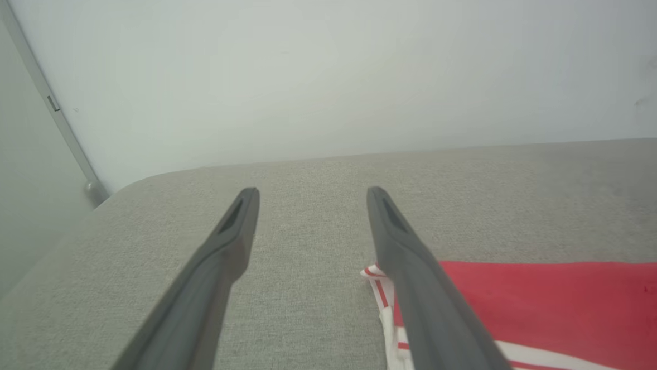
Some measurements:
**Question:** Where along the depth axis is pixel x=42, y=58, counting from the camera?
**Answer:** Estimated at 549 millimetres.

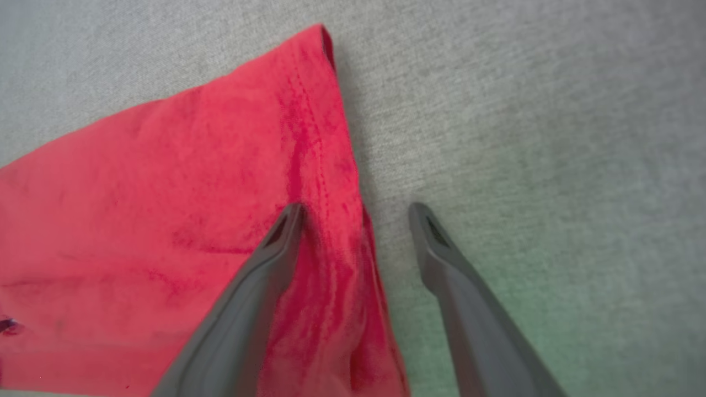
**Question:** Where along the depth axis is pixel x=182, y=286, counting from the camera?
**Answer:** Estimated at 120 millimetres.

